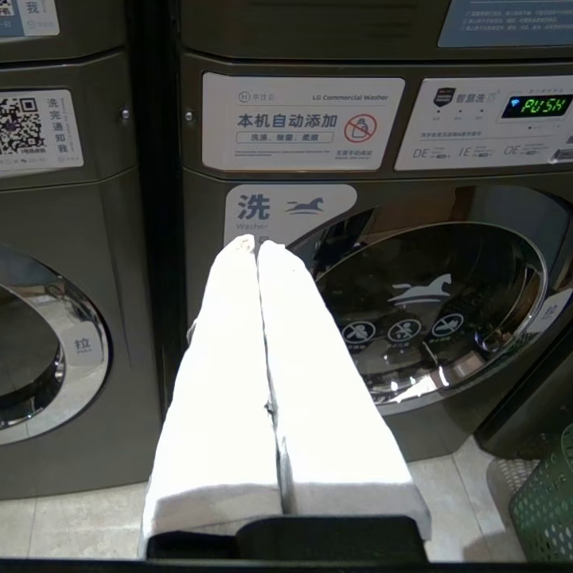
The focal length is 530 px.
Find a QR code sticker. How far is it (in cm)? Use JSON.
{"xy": [7, 118], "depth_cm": 49.8}
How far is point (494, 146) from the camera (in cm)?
56.1
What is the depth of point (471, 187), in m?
0.61
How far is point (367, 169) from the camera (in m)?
0.57
